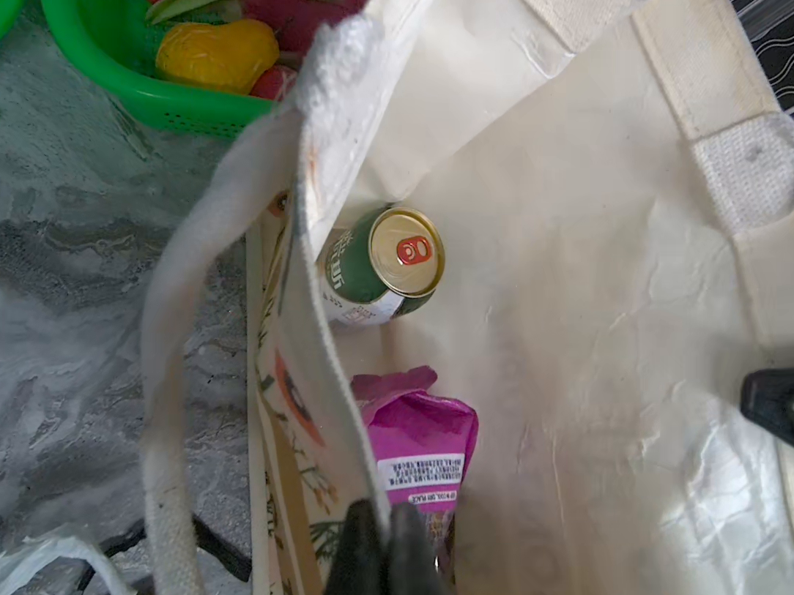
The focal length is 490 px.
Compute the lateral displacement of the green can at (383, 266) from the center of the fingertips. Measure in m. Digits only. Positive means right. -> -0.001
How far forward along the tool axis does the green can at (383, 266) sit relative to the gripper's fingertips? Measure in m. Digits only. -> 0.196
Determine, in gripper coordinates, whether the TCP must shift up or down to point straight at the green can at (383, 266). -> down
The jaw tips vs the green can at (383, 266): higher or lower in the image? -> lower
